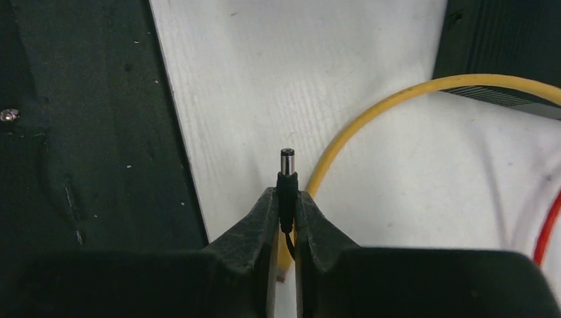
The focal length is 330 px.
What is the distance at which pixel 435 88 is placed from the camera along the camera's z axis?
0.576 ft

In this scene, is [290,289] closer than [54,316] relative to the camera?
No

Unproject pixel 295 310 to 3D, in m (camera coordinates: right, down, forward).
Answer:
(0.009, 0.091, 0.196)

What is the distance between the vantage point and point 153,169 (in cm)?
18.0

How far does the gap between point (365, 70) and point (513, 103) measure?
90 mm

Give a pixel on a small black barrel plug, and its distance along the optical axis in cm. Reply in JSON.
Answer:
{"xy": [286, 174], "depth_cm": 13.0}

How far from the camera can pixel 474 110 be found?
197 millimetres

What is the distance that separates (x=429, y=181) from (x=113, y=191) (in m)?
0.18

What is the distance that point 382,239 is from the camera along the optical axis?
0.20 m

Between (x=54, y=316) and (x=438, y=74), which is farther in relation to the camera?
(x=438, y=74)

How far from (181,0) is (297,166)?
110 millimetres

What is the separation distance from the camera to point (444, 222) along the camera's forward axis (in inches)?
7.91

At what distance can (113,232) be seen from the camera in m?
0.18

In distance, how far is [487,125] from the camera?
199mm

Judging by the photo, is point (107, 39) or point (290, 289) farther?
point (290, 289)

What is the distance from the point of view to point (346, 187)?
0.631 ft

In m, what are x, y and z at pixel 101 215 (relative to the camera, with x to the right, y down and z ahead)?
(-0.096, 0.031, 0.178)

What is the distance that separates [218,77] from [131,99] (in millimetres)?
47
